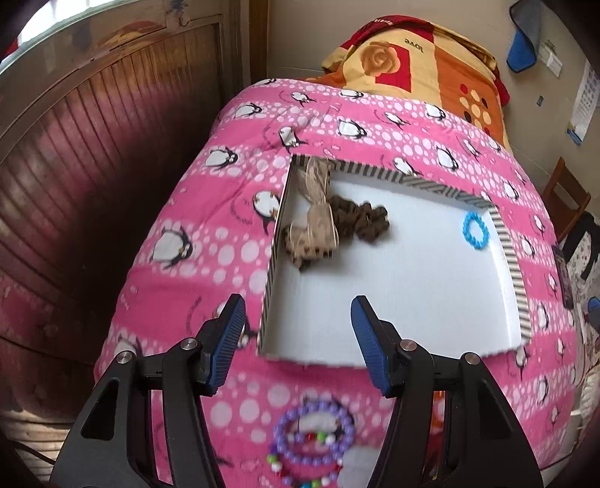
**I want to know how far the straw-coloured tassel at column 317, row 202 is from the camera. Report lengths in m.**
0.233

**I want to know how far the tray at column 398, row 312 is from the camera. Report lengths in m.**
0.214

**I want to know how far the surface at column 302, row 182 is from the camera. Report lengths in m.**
0.259

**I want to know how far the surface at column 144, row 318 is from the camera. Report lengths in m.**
0.189

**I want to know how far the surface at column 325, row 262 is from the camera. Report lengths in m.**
0.236

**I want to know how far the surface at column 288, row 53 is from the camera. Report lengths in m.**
0.573

